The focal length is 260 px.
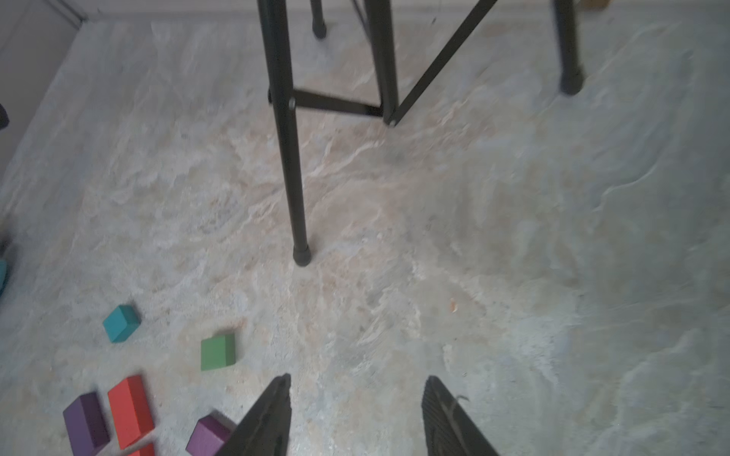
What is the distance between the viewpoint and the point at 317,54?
0.366 meters

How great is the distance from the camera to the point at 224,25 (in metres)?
0.432

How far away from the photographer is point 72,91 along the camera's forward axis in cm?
49.6

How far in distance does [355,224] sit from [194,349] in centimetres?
22.9

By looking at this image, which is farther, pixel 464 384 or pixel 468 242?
pixel 468 242

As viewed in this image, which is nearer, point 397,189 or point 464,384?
point 464,384

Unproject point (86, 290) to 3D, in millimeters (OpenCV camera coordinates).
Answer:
(-376, 66, 357)

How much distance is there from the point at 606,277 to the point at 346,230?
9.43 inches

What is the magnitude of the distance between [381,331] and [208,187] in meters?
0.291

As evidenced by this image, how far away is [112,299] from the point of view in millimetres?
342

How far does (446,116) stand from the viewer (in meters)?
0.295

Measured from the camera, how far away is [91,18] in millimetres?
538

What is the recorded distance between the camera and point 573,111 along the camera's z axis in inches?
10.35

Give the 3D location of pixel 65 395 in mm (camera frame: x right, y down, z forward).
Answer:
(-364, 183, 320)

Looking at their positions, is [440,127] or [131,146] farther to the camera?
[131,146]

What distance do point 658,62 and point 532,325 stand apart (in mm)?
281

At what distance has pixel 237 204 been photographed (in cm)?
33.2
